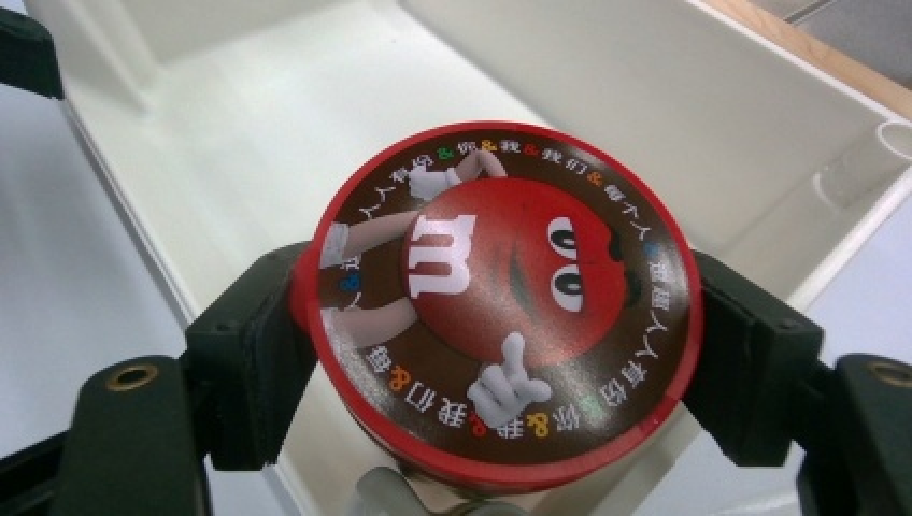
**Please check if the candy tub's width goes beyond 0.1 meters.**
no

